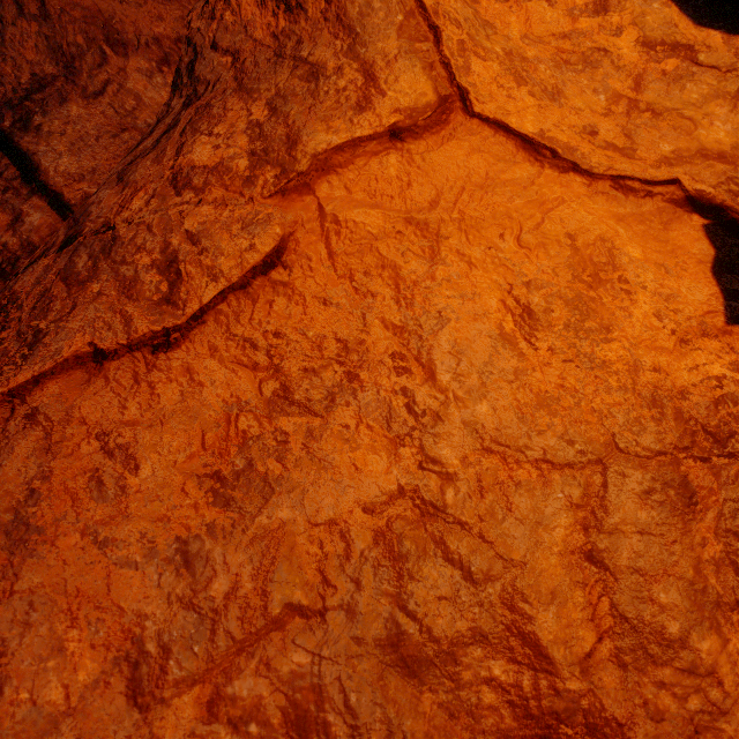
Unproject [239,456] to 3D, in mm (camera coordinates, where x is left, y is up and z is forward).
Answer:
(311, -209, 885)

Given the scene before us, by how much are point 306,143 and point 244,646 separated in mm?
1251

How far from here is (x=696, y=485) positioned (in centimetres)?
85

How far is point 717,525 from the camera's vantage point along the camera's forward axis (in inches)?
33.1

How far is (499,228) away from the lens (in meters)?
1.01

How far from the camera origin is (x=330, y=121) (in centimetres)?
107

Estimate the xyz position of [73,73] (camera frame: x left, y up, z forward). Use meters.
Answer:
(1.19, 1.19, 1.49)

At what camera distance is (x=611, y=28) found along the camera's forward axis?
47.8 inches

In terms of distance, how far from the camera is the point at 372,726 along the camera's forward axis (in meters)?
0.73

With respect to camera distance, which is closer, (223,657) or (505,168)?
(223,657)

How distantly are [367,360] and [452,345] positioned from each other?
0.22 metres

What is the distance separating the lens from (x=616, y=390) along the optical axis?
88 centimetres

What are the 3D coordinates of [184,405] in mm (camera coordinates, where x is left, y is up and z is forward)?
(460, -90, 918)

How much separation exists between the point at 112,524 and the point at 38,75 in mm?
1803

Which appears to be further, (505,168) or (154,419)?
(505,168)

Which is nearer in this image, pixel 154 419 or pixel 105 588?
pixel 105 588

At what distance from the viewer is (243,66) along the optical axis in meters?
1.32

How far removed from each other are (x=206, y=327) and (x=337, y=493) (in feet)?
1.77

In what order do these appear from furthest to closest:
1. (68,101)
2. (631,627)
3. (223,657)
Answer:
(68,101) > (631,627) > (223,657)

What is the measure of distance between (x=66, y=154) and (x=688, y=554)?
2.27 meters

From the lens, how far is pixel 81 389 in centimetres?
91

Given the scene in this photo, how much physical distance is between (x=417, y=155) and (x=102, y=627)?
52.6 inches

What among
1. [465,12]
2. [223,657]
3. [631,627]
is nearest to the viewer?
[223,657]
